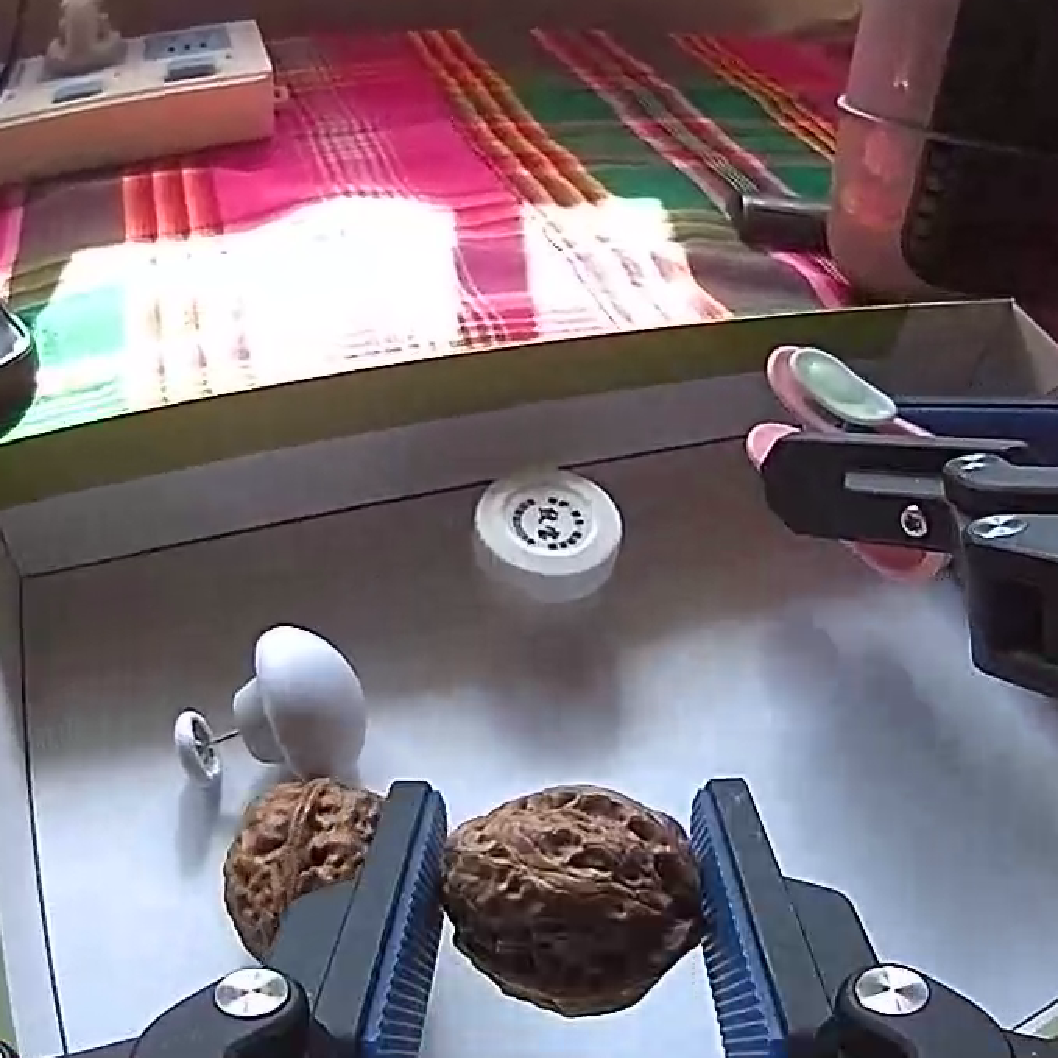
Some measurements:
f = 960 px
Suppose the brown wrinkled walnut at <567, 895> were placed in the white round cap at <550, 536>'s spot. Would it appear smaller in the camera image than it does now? Yes.
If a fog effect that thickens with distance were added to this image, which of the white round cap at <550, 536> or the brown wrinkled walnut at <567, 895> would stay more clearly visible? The brown wrinkled walnut.
